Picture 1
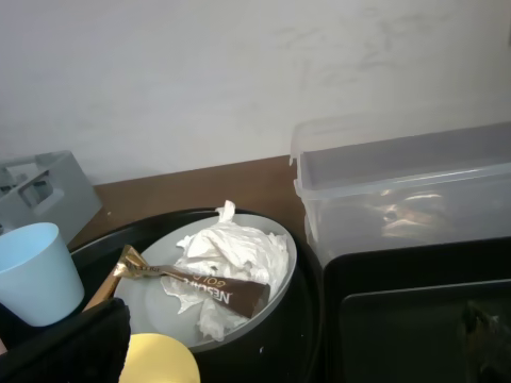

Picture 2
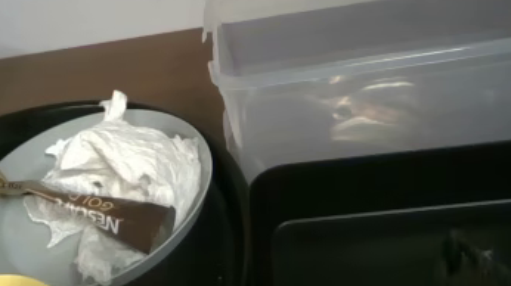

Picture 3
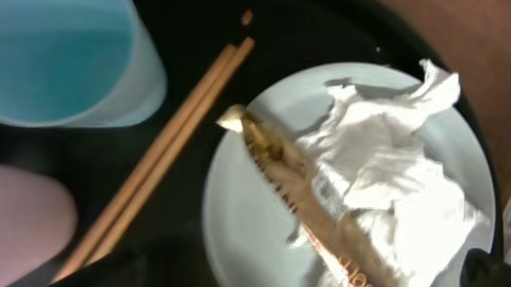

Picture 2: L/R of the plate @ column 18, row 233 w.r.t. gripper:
left
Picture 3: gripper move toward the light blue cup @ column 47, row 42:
0.131 m to the left, 0.048 m up, 0.103 m forward
